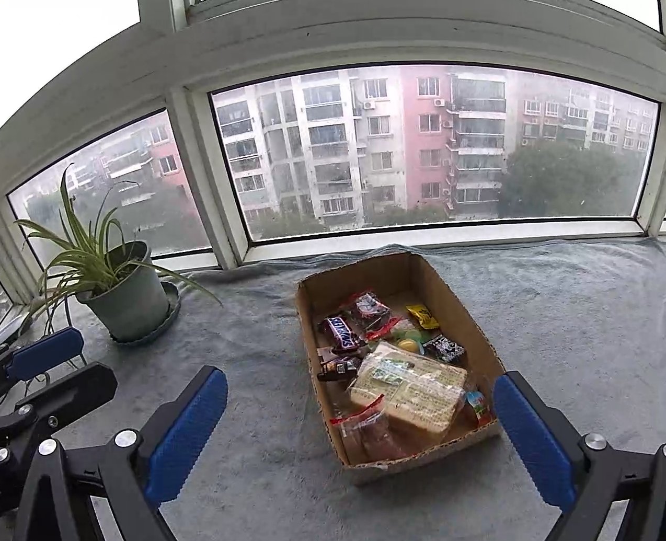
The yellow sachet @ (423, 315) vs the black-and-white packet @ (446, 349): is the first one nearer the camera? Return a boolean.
False
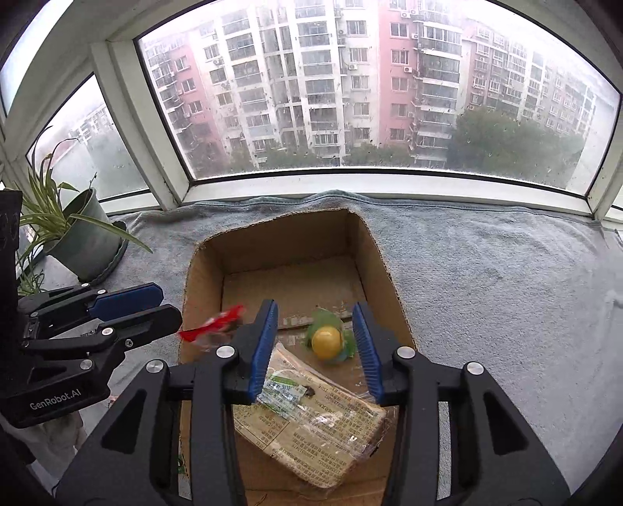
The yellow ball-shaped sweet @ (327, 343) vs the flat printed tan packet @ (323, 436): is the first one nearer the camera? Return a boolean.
False
